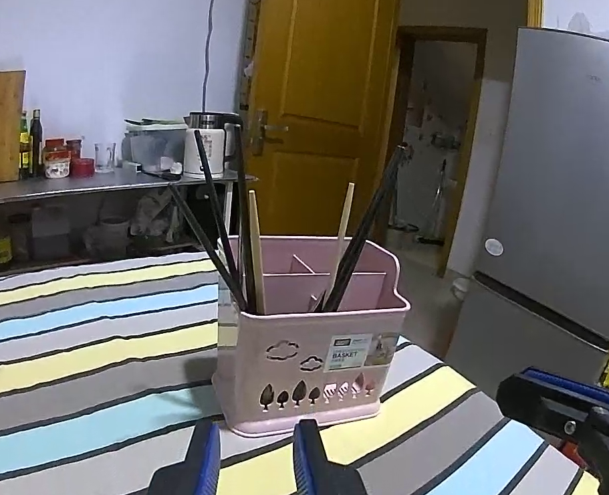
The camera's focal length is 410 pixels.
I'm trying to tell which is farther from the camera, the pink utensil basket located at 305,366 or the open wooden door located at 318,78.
The open wooden door, by depth.
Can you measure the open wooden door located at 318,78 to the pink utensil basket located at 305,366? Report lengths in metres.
Approximately 1.630 metres.
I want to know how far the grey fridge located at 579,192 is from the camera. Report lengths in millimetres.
Roughly 892 millimetres from the viewpoint.
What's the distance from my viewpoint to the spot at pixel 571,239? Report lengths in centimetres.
About 91.9 centimetres.
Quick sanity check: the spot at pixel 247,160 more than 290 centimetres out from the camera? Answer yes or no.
No
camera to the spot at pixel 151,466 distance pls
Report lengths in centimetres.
Roughly 24.9 centimetres from the viewpoint.
